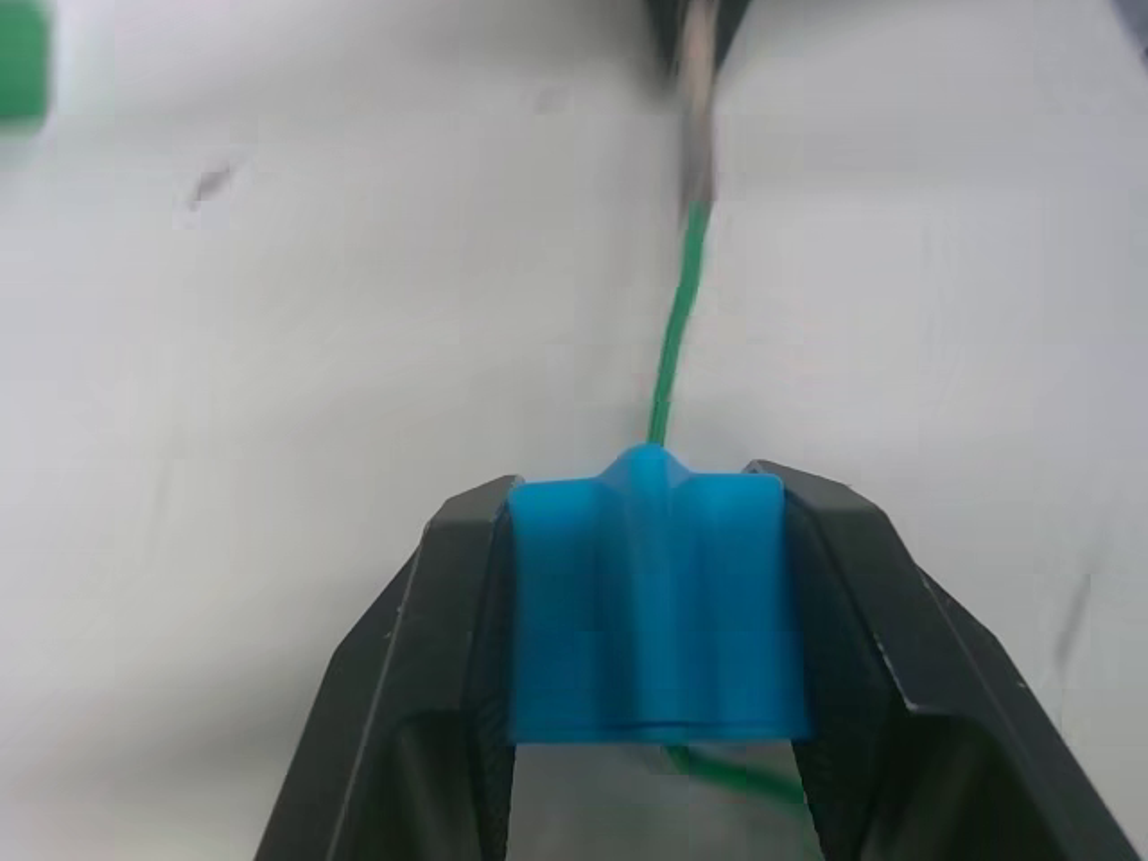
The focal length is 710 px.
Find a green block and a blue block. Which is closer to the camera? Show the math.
Green block: pixel (33, 31), depth ≈ 13.5 cm
Blue block: pixel (655, 623), depth ≈ 7.1 cm
Comparison: 7.1 < 13.5
Closer to the camera: blue block
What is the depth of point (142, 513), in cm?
10.7
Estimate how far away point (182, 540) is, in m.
0.10
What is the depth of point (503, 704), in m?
0.07
